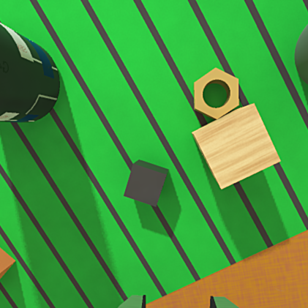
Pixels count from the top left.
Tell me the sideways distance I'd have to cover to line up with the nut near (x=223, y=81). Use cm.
Right: 2.7 cm.
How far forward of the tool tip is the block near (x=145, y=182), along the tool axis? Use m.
0.024 m.
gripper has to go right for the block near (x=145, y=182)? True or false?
False.
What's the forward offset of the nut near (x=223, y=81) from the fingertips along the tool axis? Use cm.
3.0 cm.
